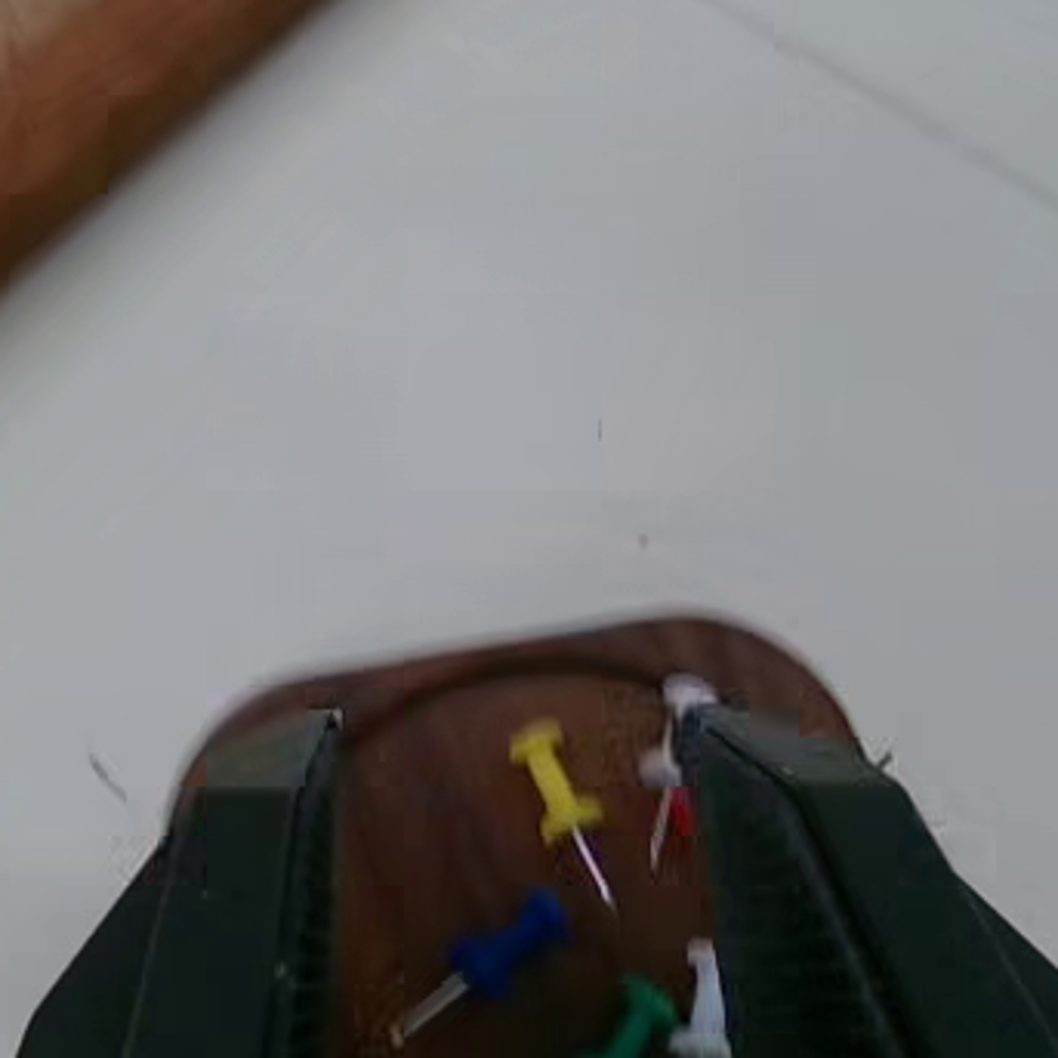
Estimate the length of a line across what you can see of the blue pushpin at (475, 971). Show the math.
True size ≈ 2.3 cm
Endpoints: (395, 1025), (562, 913)
Apparent size = √((562 − 395)² + (1025 − 913)²) = 201 px
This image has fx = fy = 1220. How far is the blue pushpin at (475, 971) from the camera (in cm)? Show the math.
Depth = focal length × true size / apparent size = 1220 × 2.3 / 201 = 14.0 cm
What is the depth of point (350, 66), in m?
0.20
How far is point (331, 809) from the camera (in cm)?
8.7
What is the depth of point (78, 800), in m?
0.14
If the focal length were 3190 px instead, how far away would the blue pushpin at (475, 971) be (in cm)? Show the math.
Depth = focal length × true size / apparent size = 3190 × 2.3 / 201 = 36.5 cm
